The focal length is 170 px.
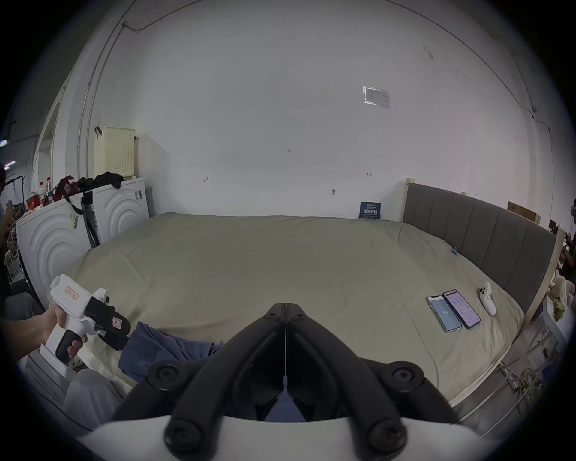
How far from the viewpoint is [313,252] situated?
26.24 inches

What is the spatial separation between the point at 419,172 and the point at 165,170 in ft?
7.092

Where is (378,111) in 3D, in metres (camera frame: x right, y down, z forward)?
(0.681, -0.903, 0.966)

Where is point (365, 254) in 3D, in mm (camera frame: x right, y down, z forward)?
(317, 96, 649)

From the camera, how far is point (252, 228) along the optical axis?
3.019 feet

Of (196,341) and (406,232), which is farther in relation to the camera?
(406,232)

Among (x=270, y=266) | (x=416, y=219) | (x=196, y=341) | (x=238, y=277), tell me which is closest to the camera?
(x=196, y=341)

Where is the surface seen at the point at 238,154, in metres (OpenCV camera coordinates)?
(-0.366, -0.561, 1.133)

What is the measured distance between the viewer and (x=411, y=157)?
1.057 m

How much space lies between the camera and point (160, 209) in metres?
1.299

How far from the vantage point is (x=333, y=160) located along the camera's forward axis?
3.690 ft

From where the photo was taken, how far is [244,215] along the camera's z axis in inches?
50.40

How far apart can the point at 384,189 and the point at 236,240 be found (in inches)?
44.43

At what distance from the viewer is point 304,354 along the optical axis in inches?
2.56

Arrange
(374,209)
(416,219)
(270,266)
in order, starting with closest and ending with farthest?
(270,266), (416,219), (374,209)

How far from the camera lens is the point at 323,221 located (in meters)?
1.067

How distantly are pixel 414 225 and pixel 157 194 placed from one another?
2121 mm

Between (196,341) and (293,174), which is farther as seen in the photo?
(293,174)

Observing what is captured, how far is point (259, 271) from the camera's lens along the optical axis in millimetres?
540

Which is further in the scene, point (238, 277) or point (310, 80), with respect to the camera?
point (310, 80)

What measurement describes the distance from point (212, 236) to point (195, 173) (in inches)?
28.73

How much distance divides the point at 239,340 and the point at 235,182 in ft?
4.146

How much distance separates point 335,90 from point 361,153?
519 mm
